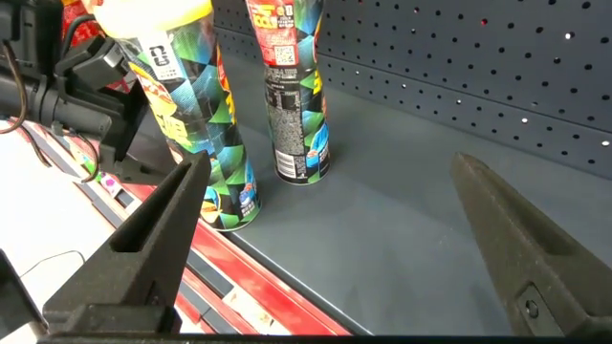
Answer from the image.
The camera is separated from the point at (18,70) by 11 inches.
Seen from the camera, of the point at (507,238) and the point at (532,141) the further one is the point at (532,141).
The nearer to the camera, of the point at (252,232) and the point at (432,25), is the point at (252,232).
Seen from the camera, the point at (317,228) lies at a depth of 12 inches.
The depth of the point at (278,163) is 13 inches.
